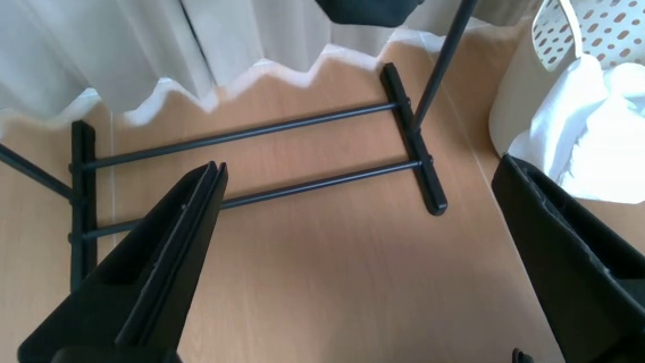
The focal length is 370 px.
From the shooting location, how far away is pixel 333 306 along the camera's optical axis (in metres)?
0.71

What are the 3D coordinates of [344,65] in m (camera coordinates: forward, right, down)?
(0.970, 0.057, -0.305)

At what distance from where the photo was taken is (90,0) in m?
0.65

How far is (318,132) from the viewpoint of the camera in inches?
34.60

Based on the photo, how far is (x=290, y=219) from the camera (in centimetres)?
79.0

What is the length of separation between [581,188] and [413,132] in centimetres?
36.9

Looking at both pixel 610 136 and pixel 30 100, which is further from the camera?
pixel 30 100

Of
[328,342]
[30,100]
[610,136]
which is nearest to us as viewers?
[610,136]

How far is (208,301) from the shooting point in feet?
2.38

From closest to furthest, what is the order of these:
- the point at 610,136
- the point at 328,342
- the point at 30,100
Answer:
the point at 610,136, the point at 328,342, the point at 30,100

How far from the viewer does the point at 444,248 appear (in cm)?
75.7

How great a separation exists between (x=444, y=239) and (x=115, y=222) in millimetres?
699

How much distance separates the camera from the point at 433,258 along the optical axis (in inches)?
29.49

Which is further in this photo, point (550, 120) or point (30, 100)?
point (30, 100)

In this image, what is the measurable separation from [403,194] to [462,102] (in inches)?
11.96

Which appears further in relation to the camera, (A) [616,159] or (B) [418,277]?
(B) [418,277]

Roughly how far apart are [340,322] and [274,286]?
0.481ft

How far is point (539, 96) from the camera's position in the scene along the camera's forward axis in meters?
0.63

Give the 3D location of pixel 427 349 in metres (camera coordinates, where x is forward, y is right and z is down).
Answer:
(0.680, 0.196, 0.315)

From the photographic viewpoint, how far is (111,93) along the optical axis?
810 mm

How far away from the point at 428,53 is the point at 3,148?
0.93 meters

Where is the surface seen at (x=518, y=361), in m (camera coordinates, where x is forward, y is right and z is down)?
(0.660, 0.359, 0.331)

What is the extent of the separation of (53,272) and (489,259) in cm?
88.9
